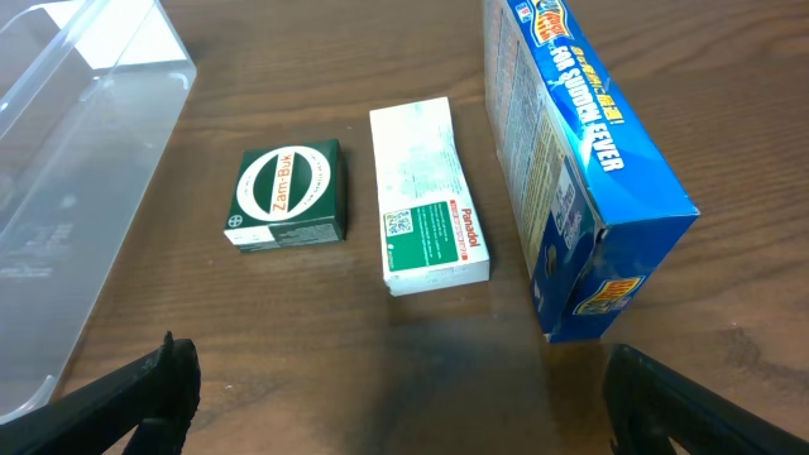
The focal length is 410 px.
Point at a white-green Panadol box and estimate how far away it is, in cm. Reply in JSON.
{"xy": [434, 244], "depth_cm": 20.1}
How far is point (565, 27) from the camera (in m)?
0.156
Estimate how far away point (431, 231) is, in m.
0.204
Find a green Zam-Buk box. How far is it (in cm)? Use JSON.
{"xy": [287, 206], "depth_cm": 22.7}
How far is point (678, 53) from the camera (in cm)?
29.4
